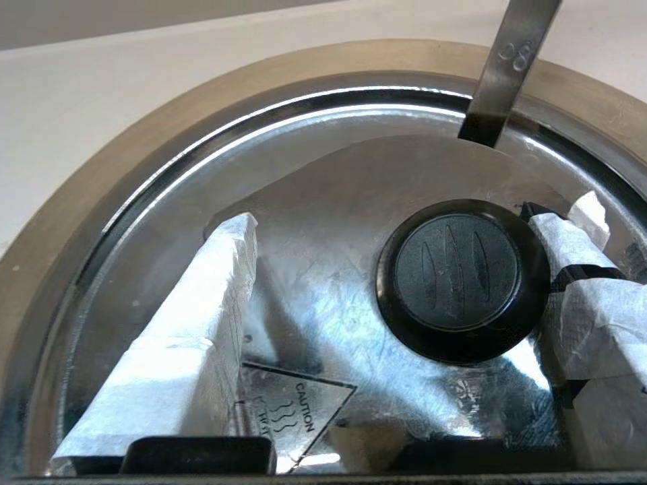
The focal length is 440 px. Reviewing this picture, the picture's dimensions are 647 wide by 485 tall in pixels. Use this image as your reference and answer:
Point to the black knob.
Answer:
[457,277]

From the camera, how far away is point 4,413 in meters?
0.138

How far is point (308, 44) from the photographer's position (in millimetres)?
218

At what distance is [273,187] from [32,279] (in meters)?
0.093

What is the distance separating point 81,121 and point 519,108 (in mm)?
196

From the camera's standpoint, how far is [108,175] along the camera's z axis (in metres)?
0.183

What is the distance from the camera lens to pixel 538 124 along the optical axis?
163 millimetres

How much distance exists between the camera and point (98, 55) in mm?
232

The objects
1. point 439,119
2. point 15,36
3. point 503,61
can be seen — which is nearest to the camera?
point 503,61

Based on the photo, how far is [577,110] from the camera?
16.4 centimetres

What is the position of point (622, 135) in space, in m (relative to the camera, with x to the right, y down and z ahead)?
(0.113, -0.041, 0.156)

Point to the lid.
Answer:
(323,202)

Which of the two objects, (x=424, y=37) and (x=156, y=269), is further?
(x=424, y=37)

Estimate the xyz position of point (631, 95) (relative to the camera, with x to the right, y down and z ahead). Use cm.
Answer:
(12.6, -6.0, 16.8)

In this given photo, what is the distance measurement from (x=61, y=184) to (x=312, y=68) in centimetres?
11.7

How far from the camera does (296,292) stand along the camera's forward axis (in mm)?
132

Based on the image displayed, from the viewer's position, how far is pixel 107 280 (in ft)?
0.544

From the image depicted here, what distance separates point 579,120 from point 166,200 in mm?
165

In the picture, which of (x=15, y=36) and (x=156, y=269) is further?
(x=15, y=36)
